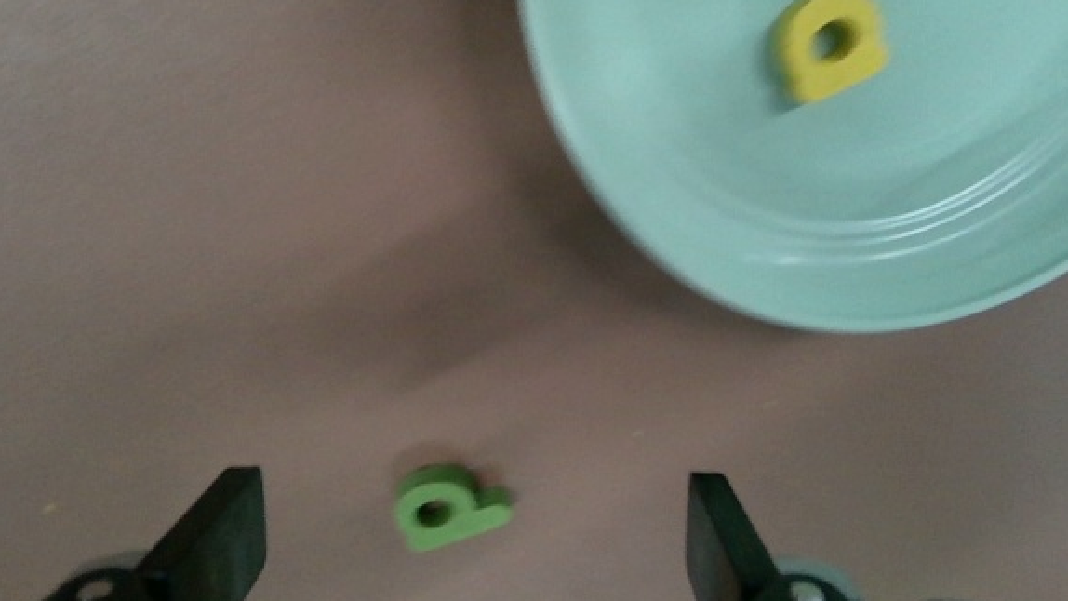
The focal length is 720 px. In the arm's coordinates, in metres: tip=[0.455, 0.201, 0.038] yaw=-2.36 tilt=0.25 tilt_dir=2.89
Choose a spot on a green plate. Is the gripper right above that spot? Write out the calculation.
Green plate: at (674, 149)
Where the gripper would land: (469, 381)
Error right in the picture ≈ 0.053 m
Error up in the picture ≈ 0.069 m
Picture right, in the arm's axes = (cos(yaw), sin(yaw)) = (cos(-2.36), sin(-2.36)) = (-0.710, -0.704)
Picture up, in the arm's axes = (-sin(yaw), cos(yaw)) = (0.704, -0.710)
Move = error right · picture right + error up · picture up = 0.053 · (-0.710, -0.704) + 0.069 · (0.704, -0.710) = (0.011, -0.086) m
Goal = tip + move = (0.455, 0.201) + (0.011, -0.086) = (0.466, 0.115) m
Distance to move = √(0.011² + (-0.086)²) = 0.087 m
Lined up (within 0.02 m)? 0.087 ≥ 0.02, so no
